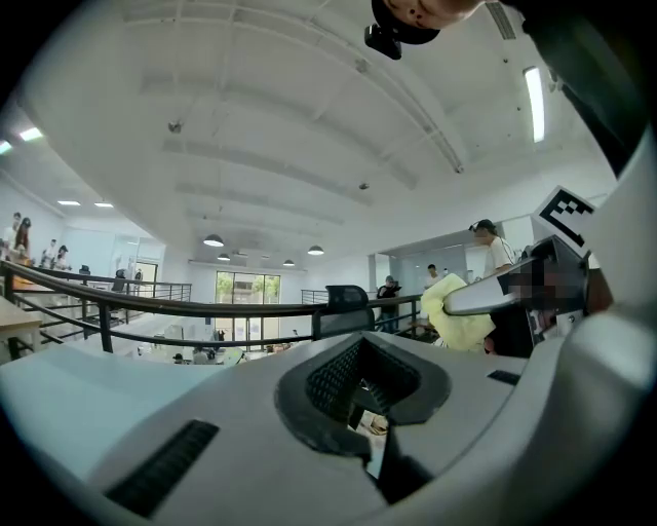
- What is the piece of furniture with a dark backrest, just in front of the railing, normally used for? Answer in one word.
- Sitting
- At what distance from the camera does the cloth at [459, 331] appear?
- Around 0.12 metres.
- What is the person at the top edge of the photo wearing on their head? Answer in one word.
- Cap
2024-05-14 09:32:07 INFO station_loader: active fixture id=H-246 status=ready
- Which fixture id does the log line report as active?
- The active fixture id is H-246.
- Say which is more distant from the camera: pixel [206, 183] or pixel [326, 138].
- Looks like pixel [206, 183].
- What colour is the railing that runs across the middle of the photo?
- The railing is black.
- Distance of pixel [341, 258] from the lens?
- 5.79 metres from the camera.
